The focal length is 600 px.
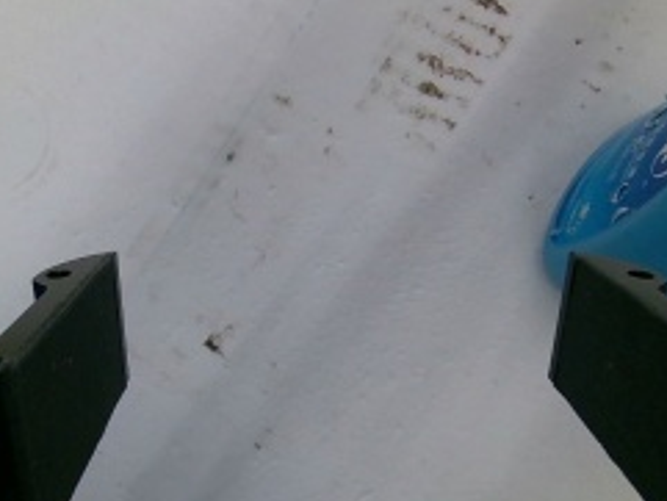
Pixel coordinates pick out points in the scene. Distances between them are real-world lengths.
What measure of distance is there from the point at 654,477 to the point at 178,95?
0.724 ft

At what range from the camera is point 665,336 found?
80mm

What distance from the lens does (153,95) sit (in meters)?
0.249

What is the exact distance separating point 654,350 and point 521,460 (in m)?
0.167

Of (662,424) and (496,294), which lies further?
(496,294)

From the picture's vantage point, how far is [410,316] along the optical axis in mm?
239

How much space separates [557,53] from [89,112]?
19.6cm

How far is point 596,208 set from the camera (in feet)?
0.683

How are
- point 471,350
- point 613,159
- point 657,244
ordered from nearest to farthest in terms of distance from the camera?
point 657,244 → point 613,159 → point 471,350

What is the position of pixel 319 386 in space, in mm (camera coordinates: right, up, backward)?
(-6, -53, -234)

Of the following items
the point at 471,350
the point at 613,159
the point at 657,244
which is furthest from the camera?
the point at 471,350

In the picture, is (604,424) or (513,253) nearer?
(604,424)

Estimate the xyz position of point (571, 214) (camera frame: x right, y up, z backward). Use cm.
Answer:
(8.7, 1.3, -22.8)

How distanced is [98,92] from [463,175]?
155mm

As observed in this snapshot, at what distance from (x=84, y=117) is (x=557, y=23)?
0.660ft

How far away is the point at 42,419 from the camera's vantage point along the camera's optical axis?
73 millimetres

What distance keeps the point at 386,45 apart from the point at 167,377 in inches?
6.41

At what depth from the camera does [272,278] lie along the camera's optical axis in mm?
239

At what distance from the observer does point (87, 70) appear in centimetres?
24.9

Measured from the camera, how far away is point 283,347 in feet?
0.772

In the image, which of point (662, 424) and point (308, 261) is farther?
point (308, 261)

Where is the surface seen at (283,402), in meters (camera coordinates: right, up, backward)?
(-0.020, -0.060, -0.232)

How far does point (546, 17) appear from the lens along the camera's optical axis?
261mm
